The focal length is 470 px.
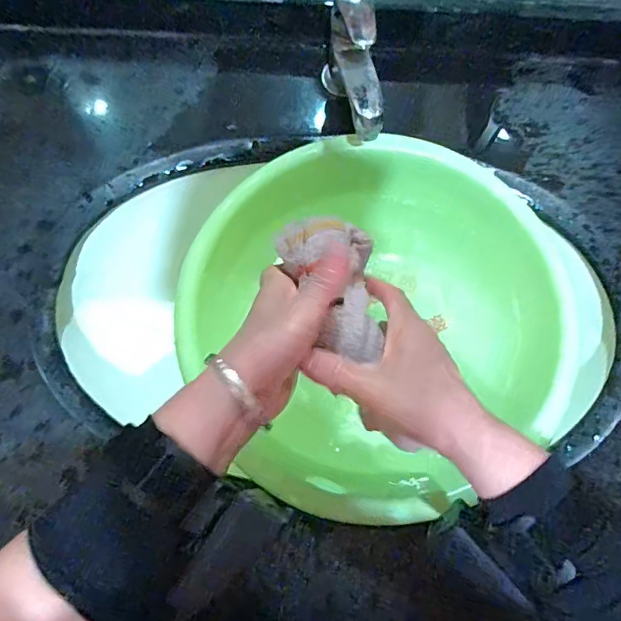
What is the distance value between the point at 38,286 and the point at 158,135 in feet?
0.582

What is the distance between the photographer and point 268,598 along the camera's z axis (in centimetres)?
35.4

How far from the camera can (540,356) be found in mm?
436

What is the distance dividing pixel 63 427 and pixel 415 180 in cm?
39.4

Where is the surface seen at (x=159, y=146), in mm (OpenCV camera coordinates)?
(-143, -155, 447)

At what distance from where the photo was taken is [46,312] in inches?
16.35

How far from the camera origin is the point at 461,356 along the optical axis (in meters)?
0.493

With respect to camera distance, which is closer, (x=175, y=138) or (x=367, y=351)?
(x=367, y=351)

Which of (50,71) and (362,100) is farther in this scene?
(50,71)

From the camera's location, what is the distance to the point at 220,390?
0.891ft

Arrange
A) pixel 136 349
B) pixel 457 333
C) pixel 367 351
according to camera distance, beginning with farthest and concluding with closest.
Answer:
pixel 136 349, pixel 457 333, pixel 367 351

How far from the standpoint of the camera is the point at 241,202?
1.412 feet

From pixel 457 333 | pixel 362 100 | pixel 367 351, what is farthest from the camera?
pixel 457 333

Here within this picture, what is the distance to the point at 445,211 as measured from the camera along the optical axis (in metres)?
0.485

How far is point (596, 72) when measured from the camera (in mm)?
474

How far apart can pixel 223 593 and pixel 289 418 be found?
16.3cm

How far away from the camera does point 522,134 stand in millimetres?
463

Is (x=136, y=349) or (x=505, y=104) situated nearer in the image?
(x=505, y=104)

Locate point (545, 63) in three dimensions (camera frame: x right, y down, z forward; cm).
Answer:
(23.6, -24.8, 47.4)

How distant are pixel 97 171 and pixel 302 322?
0.930 feet

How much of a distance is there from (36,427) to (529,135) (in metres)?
0.518

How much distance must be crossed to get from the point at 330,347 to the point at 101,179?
27.4cm

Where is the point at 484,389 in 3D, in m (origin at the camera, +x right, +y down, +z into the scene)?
(0.175, 0.079, 0.473)
